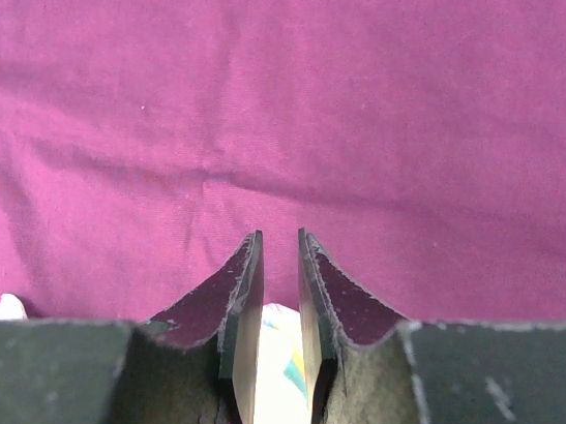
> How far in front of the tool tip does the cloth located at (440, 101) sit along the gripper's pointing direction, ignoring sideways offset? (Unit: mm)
101mm
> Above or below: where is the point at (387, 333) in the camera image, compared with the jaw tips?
Below
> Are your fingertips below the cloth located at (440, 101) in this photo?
Yes
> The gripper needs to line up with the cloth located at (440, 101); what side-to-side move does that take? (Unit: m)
Right by 0.082m
